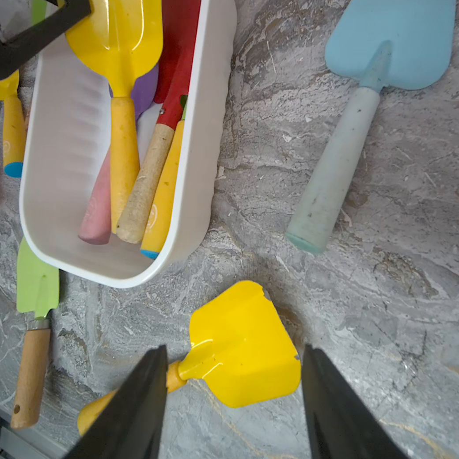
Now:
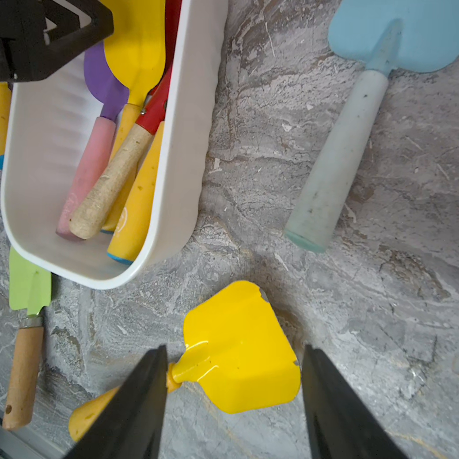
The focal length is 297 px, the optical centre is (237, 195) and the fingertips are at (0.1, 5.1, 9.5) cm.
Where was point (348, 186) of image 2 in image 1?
[344, 192]
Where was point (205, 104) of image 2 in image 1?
[217, 112]
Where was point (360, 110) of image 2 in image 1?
[354, 123]
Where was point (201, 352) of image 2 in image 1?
[206, 350]
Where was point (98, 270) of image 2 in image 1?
[116, 270]
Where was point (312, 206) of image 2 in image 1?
[312, 210]
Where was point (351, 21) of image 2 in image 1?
[346, 42]
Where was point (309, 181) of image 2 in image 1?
[308, 188]
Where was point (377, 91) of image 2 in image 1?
[370, 106]
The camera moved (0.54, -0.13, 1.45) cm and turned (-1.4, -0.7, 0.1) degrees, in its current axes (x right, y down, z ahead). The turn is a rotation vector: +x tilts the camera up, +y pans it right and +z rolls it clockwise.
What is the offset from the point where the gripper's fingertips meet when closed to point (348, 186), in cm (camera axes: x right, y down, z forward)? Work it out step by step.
Match in image 1: (344, 192)
Lens distortion: small
Corrected for the turn = (344, 192) rotated by (1.4, 0.7, -0.1) degrees = (348, 185)
Parallax in y = 185 - 186 = -1 px, too small to triangulate
Estimated depth ~ 16.5 cm
Right of the camera = (x - centre x) * depth / focal length = (348 - 237) * 16.5 / 297 = 6.2 cm
Down from the camera = (y - centre y) * depth / focal length = (186 - 195) * 16.5 / 297 = -0.5 cm
From the fingertips = (right, down, depth) - fingertips = (6.2, -0.5, 16.5) - (0.1, 5.1, 9.5) = (6.1, -5.6, 7.0) cm
Would closing now pinch that exact spot? no
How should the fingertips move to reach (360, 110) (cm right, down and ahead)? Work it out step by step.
Match in image 1: (354, 123)
Lens distortion: small
Corrected for the turn = (354, 123) rotated by (1.4, 0.7, -0.1) degrees = (359, 115)
Parallax in y = 115 - 110 = 5 px, too small to triangulate
Estimated depth ~ 16.8 cm
Right of the camera ~ 7.0 cm
Down from the camera ~ -4.5 cm
From the fingertips = (right, down, depth) - fingertips = (7.0, -4.5, 16.8) - (0.1, 5.1, 9.5) = (6.9, -9.6, 7.3) cm
Would closing now pinch that exact spot? no
